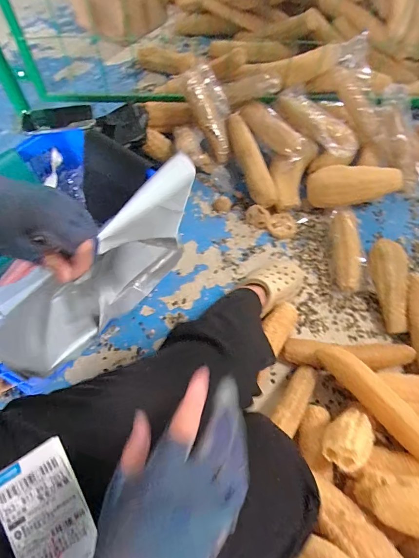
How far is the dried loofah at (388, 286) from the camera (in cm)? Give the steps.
Opposite edges: (389, 239), (389, 333)
True span ≈ 22.9 cm
Span in pixels = 333 − 239 = 94 px
Focal length ≈ 350 px
Distance from the camera = focal length × true span / span in pixels = 350 × 22.9 / 94 = 85.3 cm
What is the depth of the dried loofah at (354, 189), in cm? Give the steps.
Opposite edges: (306, 187), (402, 187)
True span ≈ 25.8 cm
Span in pixels = 402 − 306 = 96 px
Distance from the camera = focal length × true span / span in pixels = 350 × 25.8 / 96 = 94.1 cm
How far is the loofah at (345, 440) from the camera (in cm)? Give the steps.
Opposite edges: (352, 405), (352, 474)
True span ≈ 12.3 cm
Span in pixels = 474 − 405 = 69 px
Distance from the camera = focal length × true span / span in pixels = 350 × 12.3 / 69 = 62.4 cm
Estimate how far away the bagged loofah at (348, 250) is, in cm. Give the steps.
Opposite edges: (343, 209), (349, 292)
True span ≈ 21.5 cm
Span in pixels = √((349 − 343)² + (292 − 209)²) = 83 px
Distance from the camera = focal length × true span / span in pixels = 350 × 21.5 / 83 = 90.7 cm
